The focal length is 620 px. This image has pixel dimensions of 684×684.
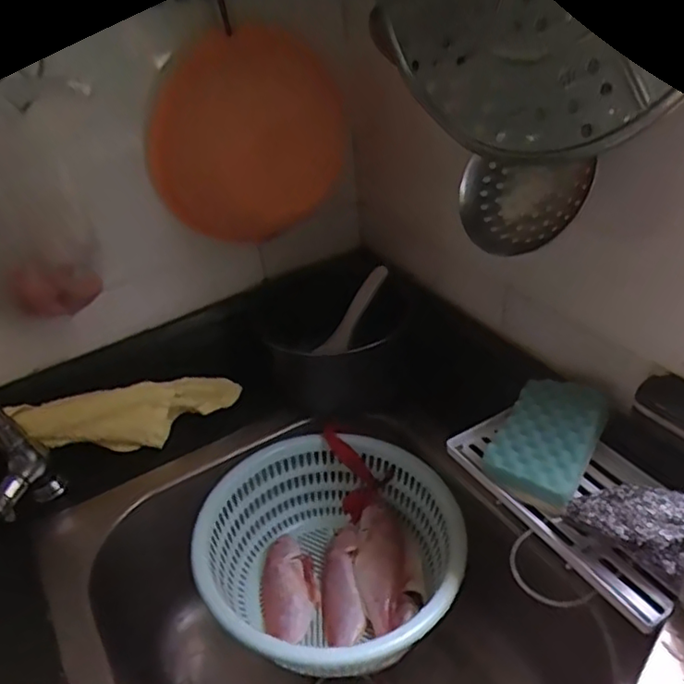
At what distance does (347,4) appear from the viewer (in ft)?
2.26

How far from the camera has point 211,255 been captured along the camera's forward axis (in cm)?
78.1

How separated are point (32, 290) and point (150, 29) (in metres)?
0.32

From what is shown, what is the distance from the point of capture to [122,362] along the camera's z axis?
0.66 meters

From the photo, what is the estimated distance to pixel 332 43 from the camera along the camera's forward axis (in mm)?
702

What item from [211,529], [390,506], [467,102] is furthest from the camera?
[390,506]

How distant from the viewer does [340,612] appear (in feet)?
2.01

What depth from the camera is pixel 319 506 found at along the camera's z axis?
0.72 m

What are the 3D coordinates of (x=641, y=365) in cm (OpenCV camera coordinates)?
(24.2, 1.9, 50.0)

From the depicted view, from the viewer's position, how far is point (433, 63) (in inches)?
18.03

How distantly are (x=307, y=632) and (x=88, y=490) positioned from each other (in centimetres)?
26.4

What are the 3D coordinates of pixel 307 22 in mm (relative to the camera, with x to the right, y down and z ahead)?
(-38, -351, 682)

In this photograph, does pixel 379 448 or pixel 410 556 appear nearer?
pixel 410 556

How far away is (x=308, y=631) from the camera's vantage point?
59.8 cm

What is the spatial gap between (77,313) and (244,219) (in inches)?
10.28

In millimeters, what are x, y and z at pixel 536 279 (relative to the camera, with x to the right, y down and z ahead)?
(181, -58, 575)

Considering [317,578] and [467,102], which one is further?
[317,578]

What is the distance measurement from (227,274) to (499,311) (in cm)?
36.0

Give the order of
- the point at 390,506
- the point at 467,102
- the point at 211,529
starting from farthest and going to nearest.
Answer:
the point at 390,506
the point at 211,529
the point at 467,102

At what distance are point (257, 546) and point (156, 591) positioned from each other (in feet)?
0.43

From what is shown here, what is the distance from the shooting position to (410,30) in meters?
0.46

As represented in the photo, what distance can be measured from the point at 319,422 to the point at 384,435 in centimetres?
7.4

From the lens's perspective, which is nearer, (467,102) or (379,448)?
(467,102)
